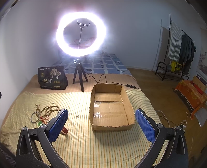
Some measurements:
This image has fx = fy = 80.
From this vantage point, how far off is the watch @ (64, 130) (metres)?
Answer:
Around 0.247 m.
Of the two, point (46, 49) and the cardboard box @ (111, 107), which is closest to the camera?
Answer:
The cardboard box @ (111, 107) is nearer the lens.
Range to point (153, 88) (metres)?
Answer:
I'd estimate 1.169 m.
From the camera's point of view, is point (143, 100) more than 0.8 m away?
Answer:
no
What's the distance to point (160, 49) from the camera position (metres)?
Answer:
Roughly 1.503 m.
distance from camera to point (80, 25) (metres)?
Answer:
0.315 m from the camera.
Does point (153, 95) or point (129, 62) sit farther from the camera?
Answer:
Point (129, 62), by depth.
